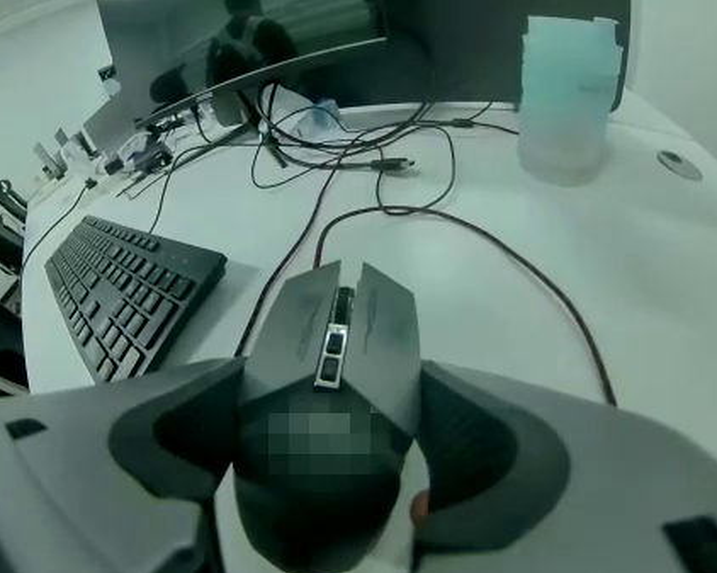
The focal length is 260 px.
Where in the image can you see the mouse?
(330,368)

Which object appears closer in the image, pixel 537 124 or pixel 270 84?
pixel 537 124

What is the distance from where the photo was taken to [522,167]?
0.209 metres

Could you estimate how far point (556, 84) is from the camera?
0.126m

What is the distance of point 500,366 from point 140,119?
0.738m

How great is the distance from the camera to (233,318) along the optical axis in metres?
0.168

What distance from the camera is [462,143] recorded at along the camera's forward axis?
0.259 m

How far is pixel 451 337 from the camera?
0.137 metres

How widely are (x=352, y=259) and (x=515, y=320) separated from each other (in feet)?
0.365

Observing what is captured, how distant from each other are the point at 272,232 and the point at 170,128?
3.079 ft

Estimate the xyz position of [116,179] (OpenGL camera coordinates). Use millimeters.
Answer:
(-714, 285, -521)

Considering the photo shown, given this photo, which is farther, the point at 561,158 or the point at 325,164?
the point at 325,164

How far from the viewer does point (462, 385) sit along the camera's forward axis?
0.290 feet

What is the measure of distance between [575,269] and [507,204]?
75mm

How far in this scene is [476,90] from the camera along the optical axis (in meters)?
0.290

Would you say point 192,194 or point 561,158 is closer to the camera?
point 561,158

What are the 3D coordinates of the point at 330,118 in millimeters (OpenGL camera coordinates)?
(-42, 266, -349)

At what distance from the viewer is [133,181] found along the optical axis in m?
0.452
